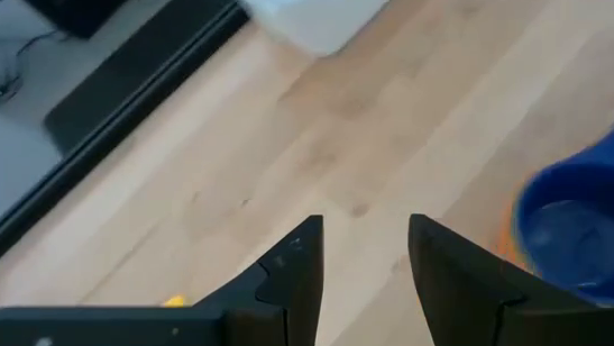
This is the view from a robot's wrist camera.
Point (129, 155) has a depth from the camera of 37.6 centimeters.
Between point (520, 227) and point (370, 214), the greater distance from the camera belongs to point (370, 214).
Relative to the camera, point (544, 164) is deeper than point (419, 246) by 15.5 centimeters.
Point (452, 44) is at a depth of 31.4 centimeters.
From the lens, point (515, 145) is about 25.9 centimeters away.
